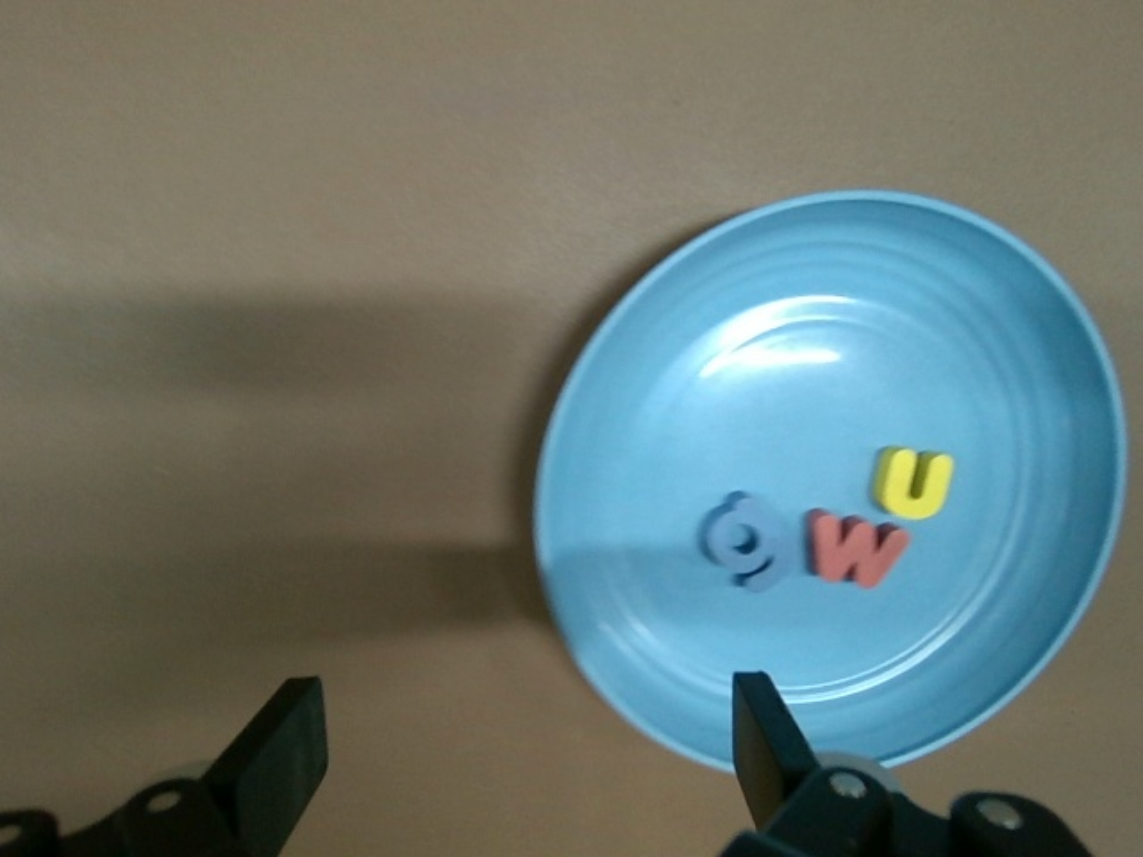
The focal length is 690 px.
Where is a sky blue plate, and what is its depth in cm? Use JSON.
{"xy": [929, 322], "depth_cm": 23.3}
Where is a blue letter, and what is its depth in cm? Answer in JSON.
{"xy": [749, 538], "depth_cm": 23.9}
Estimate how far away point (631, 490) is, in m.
0.233
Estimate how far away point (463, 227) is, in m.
0.219
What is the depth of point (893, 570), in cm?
24.9
